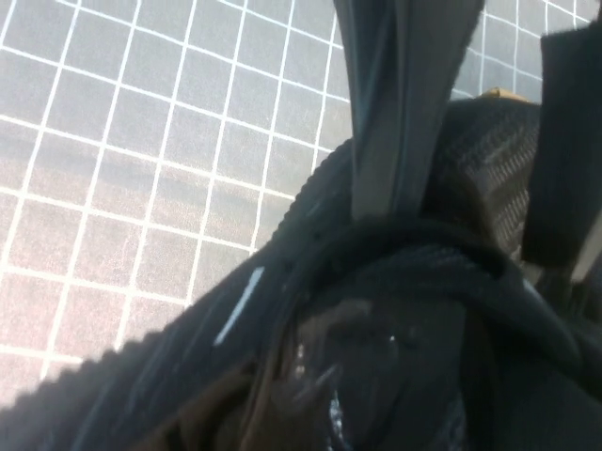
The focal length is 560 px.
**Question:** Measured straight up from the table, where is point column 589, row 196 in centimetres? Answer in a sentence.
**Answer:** Point column 589, row 196 is 29.4 centimeters above the table.

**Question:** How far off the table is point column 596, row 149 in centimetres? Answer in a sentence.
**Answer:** Relative to the table, the height of point column 596, row 149 is 29.7 centimeters.

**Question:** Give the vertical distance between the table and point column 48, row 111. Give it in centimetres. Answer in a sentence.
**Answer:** Relative to the table, the height of point column 48, row 111 is 0.0 centimeters.

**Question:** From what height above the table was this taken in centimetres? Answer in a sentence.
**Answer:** The camera is 38.8 centimeters above the table.

